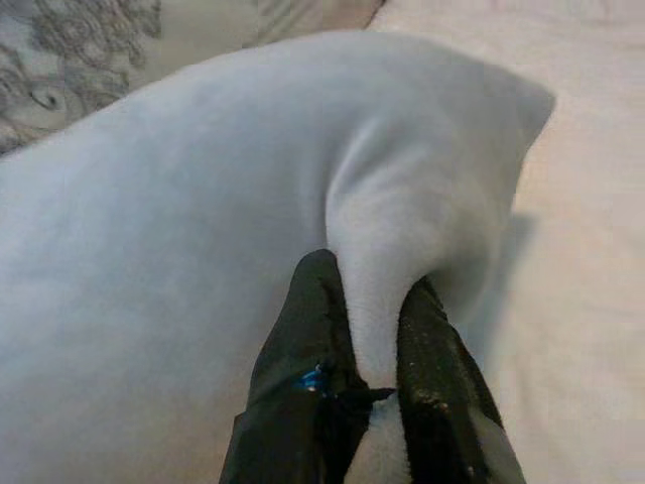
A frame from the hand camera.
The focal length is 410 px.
I'm trying to tell which is farther from the camera, pixel (414, 121) or pixel (368, 347).
Pixel (414, 121)

I'm trying to tell which is farther from the camera, pixel (513, 425) or pixel (436, 76).
Pixel (513, 425)

I'm trying to tell which is farther from the camera, pixel (132, 85) or pixel (360, 429).
Pixel (132, 85)

What's the spatial distance between pixel (569, 218) and pixel (513, 425)?
Roughly 0.186 m

